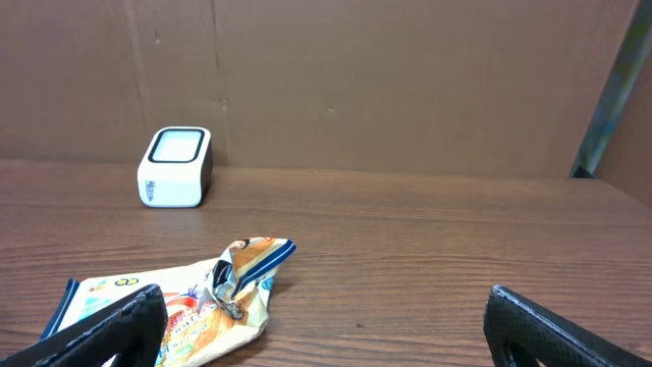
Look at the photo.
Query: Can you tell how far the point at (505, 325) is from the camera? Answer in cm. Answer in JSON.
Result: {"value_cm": 8.4}
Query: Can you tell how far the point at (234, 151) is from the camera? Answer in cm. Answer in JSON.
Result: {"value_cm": 63.2}
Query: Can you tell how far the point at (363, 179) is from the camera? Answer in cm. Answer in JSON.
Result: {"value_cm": 60.3}
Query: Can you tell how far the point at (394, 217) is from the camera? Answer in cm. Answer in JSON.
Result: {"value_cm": 48.7}
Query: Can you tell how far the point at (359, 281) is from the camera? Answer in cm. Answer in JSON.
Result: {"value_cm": 36.3}
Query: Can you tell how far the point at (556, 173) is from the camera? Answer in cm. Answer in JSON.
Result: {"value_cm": 64.6}
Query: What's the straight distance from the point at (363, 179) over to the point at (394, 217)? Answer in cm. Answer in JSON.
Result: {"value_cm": 13.3}
